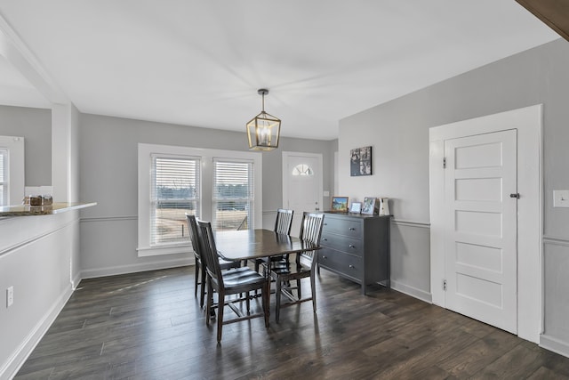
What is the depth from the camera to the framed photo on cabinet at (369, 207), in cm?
371.2
